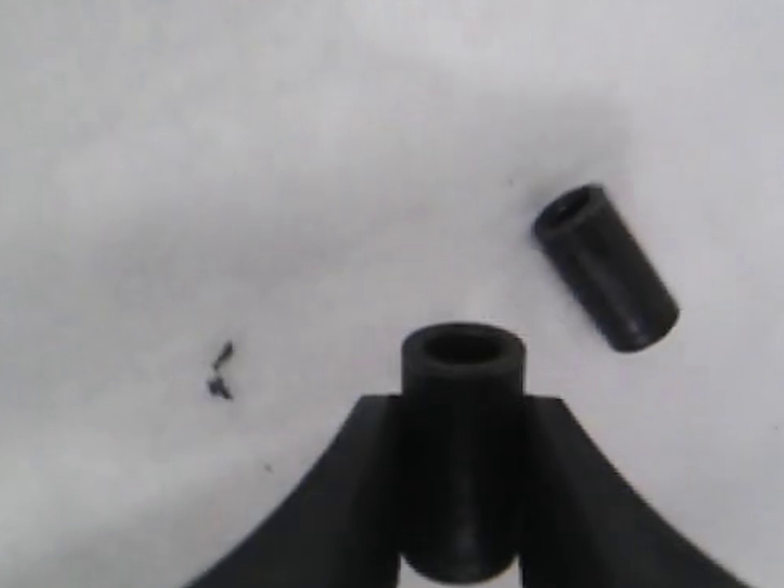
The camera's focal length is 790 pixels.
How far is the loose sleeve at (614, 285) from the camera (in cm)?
20.0
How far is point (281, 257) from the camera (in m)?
0.175
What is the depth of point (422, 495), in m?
0.106
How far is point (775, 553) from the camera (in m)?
0.244
